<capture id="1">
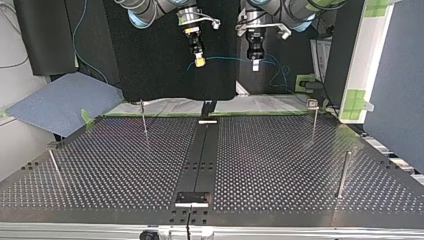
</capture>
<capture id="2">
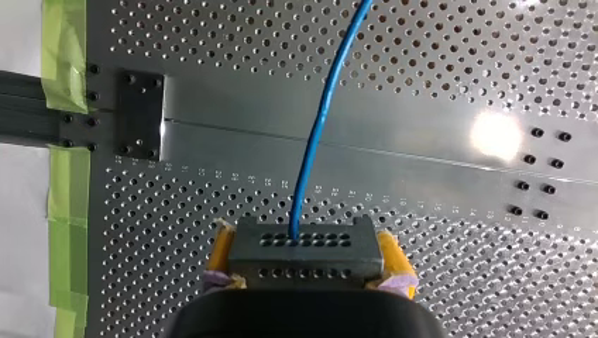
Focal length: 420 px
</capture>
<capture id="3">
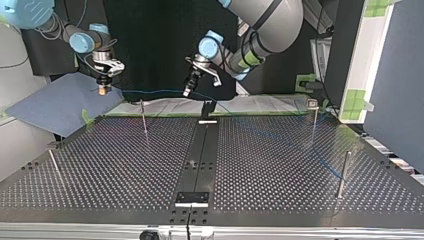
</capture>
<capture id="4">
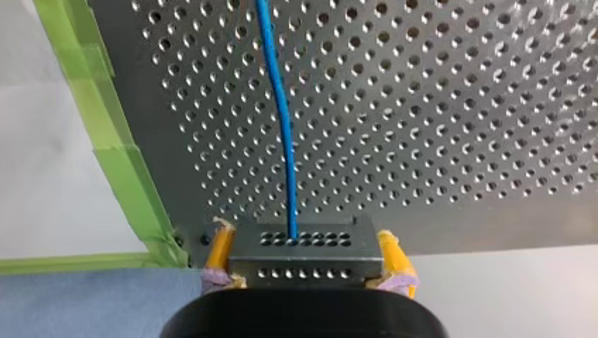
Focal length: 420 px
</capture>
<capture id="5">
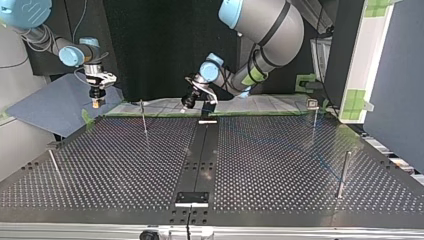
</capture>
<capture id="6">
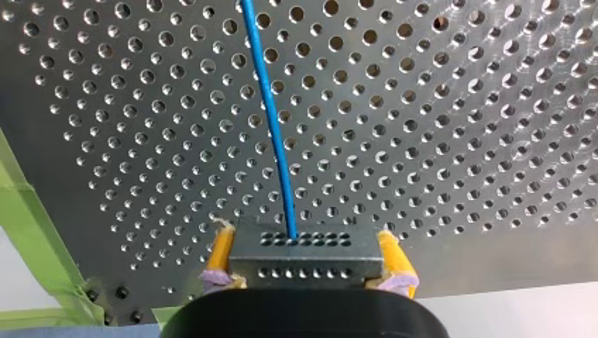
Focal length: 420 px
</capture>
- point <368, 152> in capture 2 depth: 19.0 in
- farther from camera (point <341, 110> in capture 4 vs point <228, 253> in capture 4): point <341, 110> in capture 4
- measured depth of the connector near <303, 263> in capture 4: 4.4 in
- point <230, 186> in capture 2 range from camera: 19.8 in
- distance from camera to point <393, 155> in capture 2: 19.0 in
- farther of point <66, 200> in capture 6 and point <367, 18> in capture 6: point <66, 200> in capture 6
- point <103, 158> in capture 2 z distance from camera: 19.9 in
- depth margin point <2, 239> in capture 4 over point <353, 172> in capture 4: 4.1 in
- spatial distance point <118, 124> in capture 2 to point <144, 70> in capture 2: 2.8 in
